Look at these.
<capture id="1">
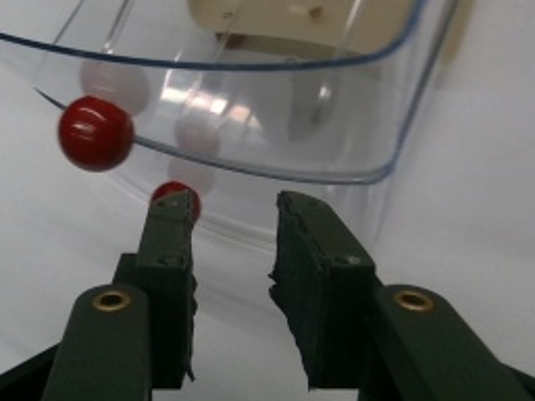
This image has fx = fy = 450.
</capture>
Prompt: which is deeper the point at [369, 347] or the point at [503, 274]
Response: The point at [503, 274]

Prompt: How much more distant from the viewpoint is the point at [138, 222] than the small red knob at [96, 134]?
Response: 8.8 centimeters

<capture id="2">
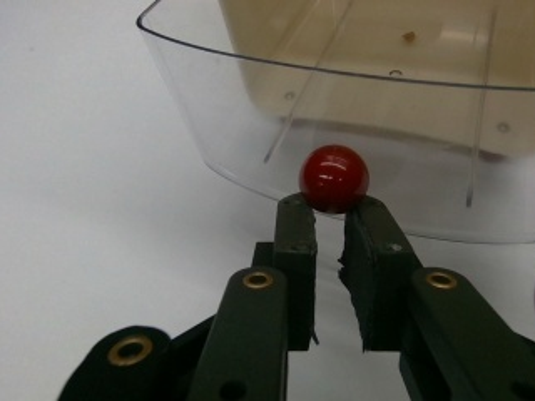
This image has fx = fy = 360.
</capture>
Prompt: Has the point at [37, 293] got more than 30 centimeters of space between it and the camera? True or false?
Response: False

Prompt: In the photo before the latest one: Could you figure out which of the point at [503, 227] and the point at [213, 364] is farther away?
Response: The point at [503, 227]

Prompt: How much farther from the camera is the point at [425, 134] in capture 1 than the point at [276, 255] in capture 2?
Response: 12.3 centimeters

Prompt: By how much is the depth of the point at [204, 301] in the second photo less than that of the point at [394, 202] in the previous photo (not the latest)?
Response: 3.4 centimeters

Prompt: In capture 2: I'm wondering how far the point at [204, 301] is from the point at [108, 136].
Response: 12.0 centimeters

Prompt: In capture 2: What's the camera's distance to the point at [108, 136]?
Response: 21.3 centimeters

